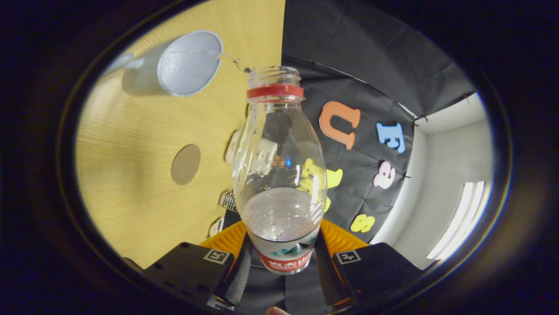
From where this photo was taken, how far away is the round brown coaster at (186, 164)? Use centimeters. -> The camera is 29.4 cm from the round brown coaster at (186, 164).
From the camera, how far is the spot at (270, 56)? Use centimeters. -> 47.8 cm, roughly.
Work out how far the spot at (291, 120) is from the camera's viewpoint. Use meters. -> Looks like 0.078 m.
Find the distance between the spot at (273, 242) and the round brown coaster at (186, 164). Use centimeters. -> It's about 31.8 cm.
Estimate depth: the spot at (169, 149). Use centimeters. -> The spot at (169, 149) sits about 22.8 cm away.
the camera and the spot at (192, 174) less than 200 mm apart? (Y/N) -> N
